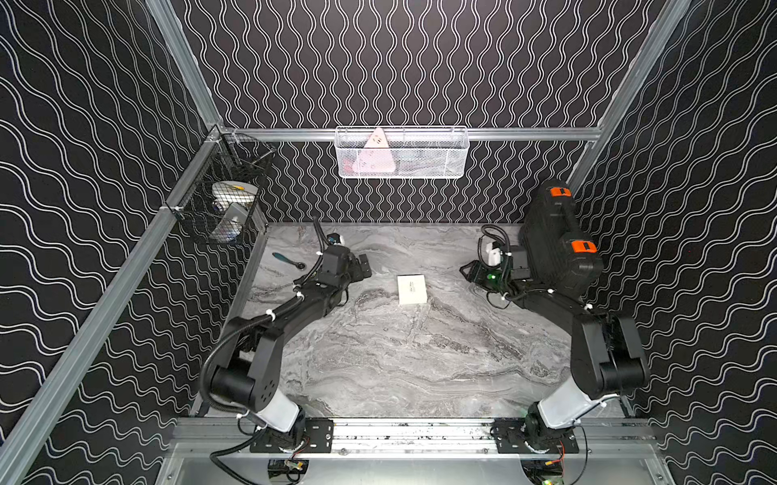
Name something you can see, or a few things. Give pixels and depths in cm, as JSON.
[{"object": "black tool case orange latches", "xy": [564, 257], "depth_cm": 81.4}, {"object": "pink triangle card", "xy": [376, 155], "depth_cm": 87.9}, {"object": "aluminium base rail", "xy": [204, 439], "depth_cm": 77.1}]
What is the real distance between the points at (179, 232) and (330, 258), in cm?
42.7
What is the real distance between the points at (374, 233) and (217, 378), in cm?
82.1
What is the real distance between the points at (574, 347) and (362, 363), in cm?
56.2
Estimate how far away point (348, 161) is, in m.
0.892
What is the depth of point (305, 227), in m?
1.222
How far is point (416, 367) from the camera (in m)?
0.877
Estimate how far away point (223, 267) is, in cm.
99.9
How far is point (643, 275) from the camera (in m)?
0.799
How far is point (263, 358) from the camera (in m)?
0.456
